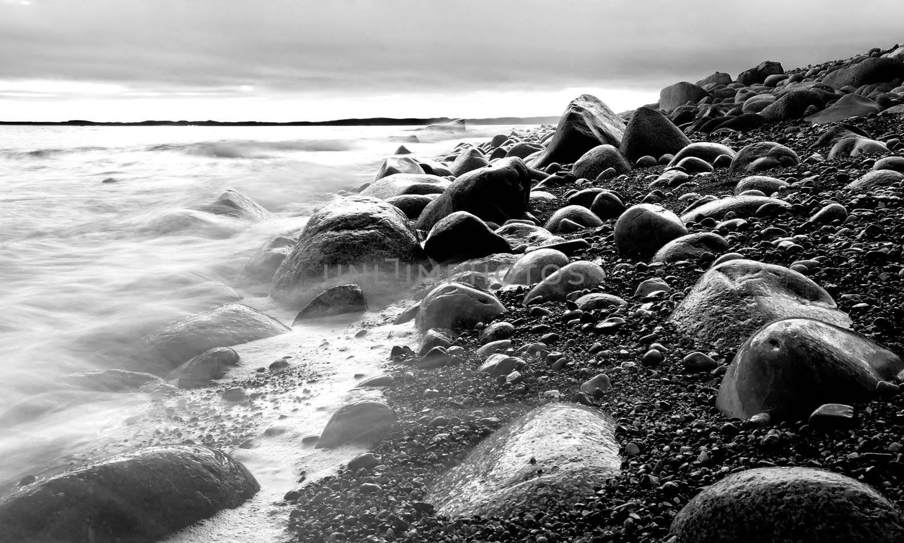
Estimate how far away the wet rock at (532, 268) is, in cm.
393.0
